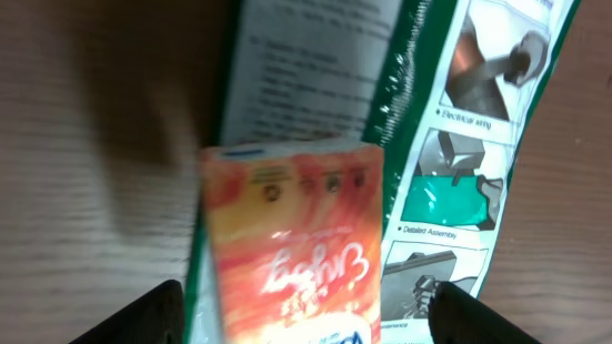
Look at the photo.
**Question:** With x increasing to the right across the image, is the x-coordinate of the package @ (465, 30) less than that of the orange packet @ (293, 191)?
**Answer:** No

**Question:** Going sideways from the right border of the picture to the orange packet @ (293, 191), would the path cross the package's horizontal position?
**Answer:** Yes

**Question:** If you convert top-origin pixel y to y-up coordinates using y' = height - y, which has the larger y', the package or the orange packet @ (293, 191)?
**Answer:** The package

